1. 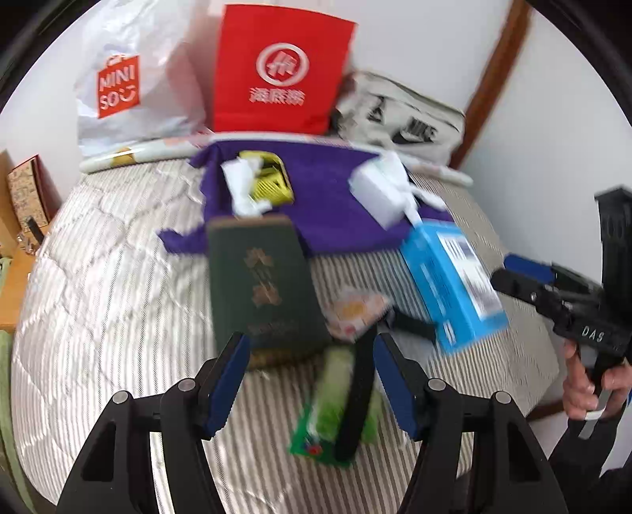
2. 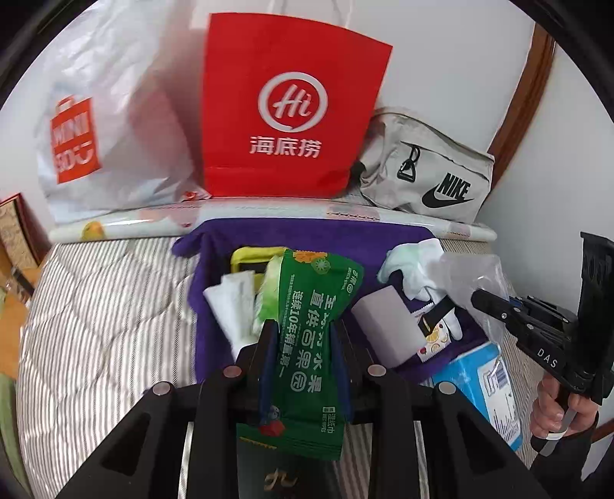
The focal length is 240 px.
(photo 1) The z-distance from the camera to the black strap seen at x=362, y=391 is 17.2 centimeters.
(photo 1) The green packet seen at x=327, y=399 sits 16.6 centimeters from the camera.
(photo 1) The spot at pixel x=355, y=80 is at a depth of 36.7 centimeters.
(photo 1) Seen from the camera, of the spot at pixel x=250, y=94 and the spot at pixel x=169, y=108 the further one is the spot at pixel x=250, y=94.
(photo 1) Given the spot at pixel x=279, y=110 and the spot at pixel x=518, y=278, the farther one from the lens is the spot at pixel x=279, y=110.
